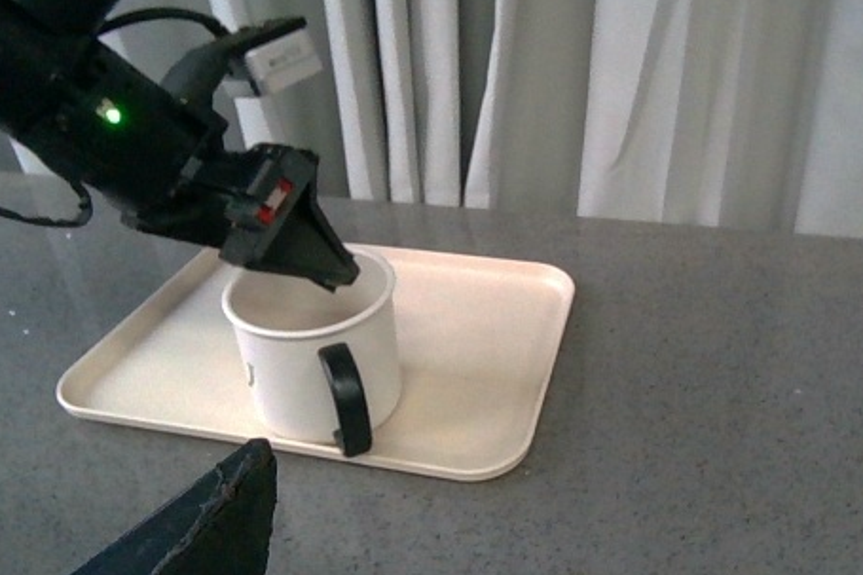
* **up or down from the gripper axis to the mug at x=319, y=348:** Down.
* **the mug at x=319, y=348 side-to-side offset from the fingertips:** 4.6 inches to the left.
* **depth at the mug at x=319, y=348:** 15.6 inches.
